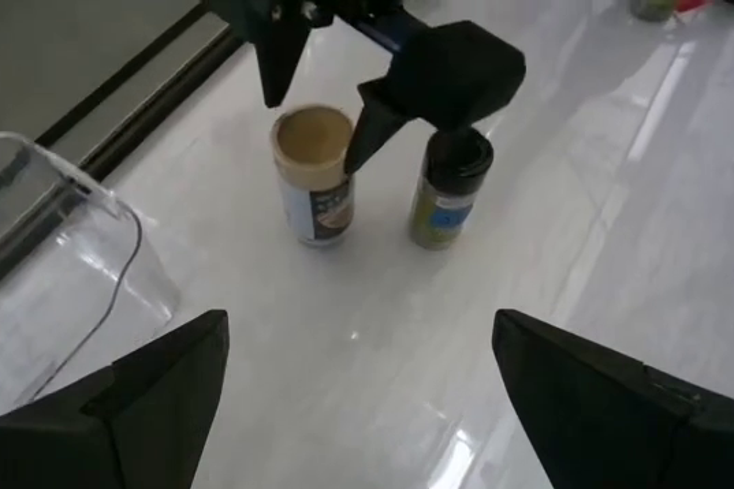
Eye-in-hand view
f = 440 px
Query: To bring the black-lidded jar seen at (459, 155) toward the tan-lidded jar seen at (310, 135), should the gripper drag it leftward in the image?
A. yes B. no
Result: A
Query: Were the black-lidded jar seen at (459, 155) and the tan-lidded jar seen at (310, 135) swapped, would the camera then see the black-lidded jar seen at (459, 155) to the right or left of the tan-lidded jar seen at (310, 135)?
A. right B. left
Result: B
